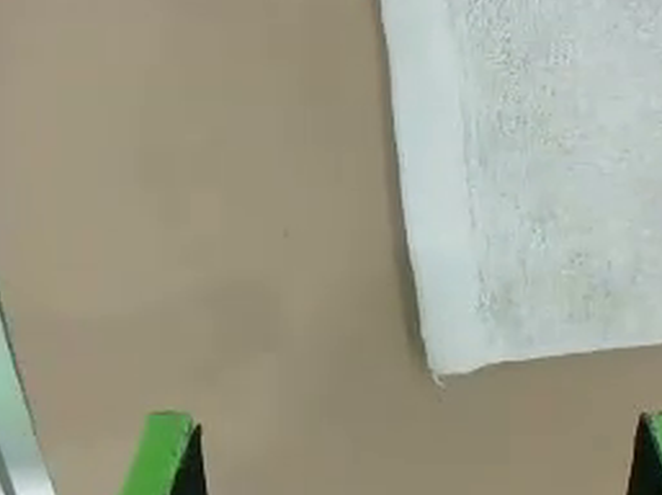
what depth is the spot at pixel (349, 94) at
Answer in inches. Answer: approximately 8.8 in
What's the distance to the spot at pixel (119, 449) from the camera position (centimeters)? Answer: approximately 27.3 cm
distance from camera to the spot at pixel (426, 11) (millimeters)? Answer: approximately 214 mm
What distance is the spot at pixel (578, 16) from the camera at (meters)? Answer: approximately 0.211 m
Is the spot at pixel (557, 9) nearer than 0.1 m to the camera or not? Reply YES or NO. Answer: NO
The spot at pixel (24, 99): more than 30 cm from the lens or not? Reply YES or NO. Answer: NO
